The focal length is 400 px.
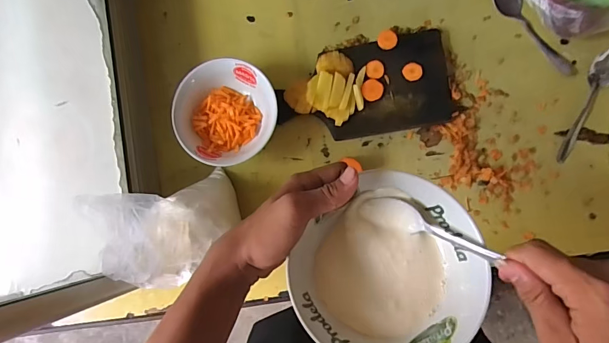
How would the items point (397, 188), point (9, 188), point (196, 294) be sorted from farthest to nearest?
point (9, 188), point (397, 188), point (196, 294)

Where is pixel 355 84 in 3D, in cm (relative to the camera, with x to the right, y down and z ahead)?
(7.6, -13.2, 61.4)

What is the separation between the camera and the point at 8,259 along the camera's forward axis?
1.871 feet

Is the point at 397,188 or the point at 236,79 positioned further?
the point at 236,79

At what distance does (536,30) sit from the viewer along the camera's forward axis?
63.4 centimetres

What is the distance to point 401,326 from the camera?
1.122 feet

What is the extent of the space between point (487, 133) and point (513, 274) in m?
0.36

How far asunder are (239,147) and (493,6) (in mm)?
446

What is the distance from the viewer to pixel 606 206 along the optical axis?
1.955ft

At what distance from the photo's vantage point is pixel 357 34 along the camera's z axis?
2.125 feet

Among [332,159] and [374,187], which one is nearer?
[374,187]

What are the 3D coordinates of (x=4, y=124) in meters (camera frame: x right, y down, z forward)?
(-0.464, -0.073, 0.583)

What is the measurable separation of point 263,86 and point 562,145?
44.5cm

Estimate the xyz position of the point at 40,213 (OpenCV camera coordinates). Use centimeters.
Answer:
(-43.9, 7.0, 62.8)

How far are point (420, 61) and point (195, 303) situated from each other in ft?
1.58

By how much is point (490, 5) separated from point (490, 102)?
0.502 ft

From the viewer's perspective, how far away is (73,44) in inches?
23.04

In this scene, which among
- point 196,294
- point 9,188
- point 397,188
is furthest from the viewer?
point 9,188

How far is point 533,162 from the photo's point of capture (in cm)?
60.5

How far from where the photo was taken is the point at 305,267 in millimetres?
347

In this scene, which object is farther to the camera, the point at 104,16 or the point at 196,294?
the point at 104,16

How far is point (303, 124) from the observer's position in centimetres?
62.7

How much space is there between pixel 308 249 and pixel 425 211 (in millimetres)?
107
